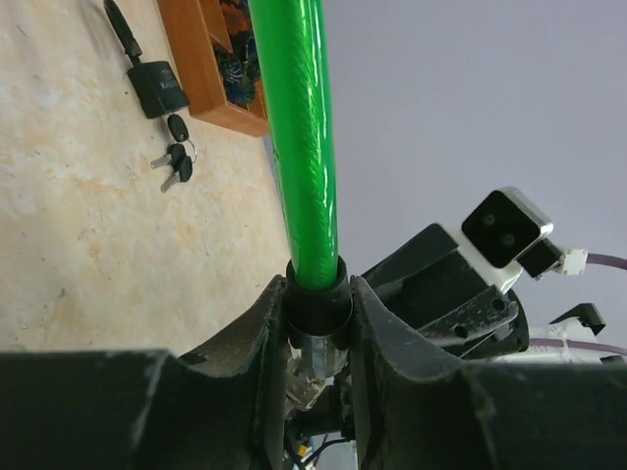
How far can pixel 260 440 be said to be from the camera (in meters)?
0.076

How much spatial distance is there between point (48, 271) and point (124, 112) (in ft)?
0.570

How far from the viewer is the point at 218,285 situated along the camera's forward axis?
1.425 ft

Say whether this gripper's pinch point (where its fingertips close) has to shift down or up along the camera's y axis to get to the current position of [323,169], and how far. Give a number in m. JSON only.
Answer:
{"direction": "up", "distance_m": 0.033}

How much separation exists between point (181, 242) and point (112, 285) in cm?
10.9

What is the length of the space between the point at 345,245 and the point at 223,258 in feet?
1.280

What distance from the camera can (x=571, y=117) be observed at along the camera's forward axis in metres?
0.711

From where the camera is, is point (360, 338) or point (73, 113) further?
point (73, 113)

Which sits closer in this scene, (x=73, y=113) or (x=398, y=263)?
(x=398, y=263)

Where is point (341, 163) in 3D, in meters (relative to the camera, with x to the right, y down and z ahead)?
(0.047, -0.150, 0.795)

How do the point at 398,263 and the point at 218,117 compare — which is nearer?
the point at 398,263

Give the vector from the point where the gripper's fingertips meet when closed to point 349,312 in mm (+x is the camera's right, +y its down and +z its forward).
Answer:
(8, 4, -36)

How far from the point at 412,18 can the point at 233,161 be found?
47.4 centimetres

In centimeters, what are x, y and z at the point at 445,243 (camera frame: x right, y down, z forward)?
(7.9, 0.5, 24.0)

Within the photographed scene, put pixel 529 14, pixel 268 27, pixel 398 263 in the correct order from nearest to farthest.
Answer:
pixel 268 27, pixel 398 263, pixel 529 14

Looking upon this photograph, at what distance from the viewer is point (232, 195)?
1.769 feet

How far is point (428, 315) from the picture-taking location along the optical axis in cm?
21.4

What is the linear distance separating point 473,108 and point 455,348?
65.5 centimetres

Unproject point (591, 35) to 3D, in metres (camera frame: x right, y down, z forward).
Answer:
(0.497, -0.365, 0.690)

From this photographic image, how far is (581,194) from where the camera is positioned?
2.370 ft

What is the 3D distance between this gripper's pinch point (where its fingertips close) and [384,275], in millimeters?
73

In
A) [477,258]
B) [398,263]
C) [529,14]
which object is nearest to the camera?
[398,263]

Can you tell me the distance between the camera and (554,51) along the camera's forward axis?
2.311ft

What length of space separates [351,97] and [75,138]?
59.8 centimetres

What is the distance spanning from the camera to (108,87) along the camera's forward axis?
32.4 cm

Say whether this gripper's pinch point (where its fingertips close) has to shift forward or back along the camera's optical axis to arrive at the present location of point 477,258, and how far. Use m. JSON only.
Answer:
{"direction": "forward", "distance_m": 0.109}

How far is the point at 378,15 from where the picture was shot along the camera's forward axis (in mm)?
753
